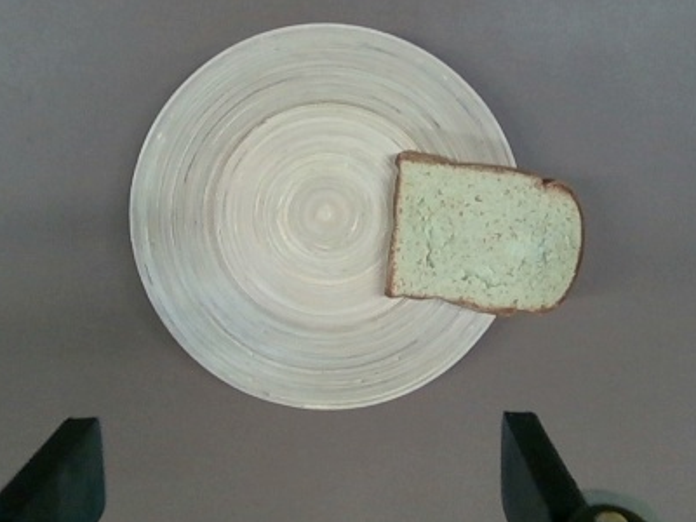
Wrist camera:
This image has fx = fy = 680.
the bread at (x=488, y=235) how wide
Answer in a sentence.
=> The estimated width of the bread at (x=488, y=235) is 0.139 metres.
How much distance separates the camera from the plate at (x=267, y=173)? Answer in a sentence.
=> Measured from the camera, the plate at (x=267, y=173) is 0.539 metres away.
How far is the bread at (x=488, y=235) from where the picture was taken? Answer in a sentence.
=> Along the camera's viewing axis, the bread at (x=488, y=235) is 0.501 metres out.
